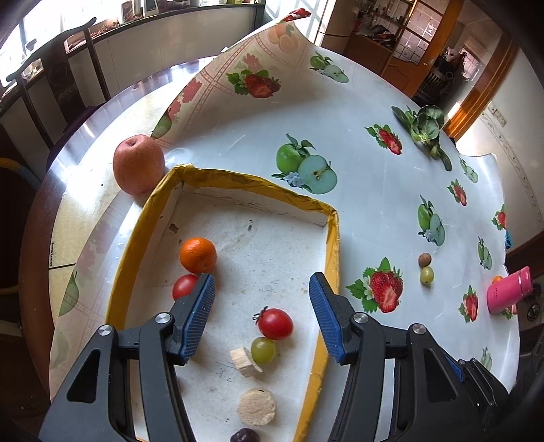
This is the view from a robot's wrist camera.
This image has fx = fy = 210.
1. Which is closer: the spot at pixel (306, 328), the spot at pixel (240, 167)? Tell me briefly.
Going with the spot at pixel (306, 328).
2. Estimate the distance that separates the spot at pixel (174, 71) and the spot at pixel (192, 87). Tell me briefly.
Around 33.5 centimeters, point to point.
3. Judging from the image, how far is the spot at pixel (106, 223) from the spot at pixel (244, 320)? Tell me briefly.
About 20.0 centimeters, straight-line.
